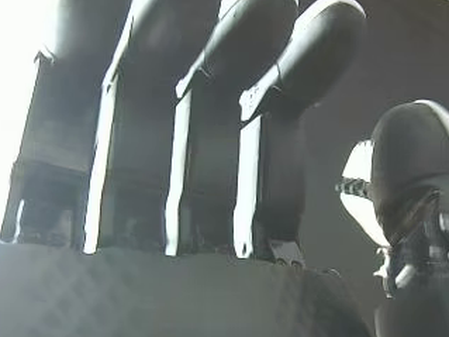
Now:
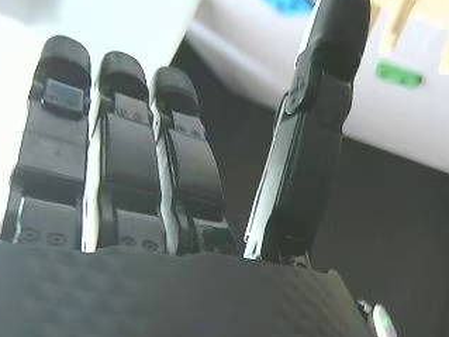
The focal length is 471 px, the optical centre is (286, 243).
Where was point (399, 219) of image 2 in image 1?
[443, 78]
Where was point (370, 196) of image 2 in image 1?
[414, 52]
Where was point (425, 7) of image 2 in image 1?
out of view
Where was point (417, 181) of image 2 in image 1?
out of view
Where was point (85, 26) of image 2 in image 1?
out of view
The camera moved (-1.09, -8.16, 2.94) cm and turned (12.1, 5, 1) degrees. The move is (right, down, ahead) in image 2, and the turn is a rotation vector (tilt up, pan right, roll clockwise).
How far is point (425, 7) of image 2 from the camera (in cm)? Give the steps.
In image 1: out of view, so can't triangulate
Depth: about 32.8 cm
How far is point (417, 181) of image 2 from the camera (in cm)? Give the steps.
In image 1: out of view, so can't triangulate
Depth: about 99.8 cm
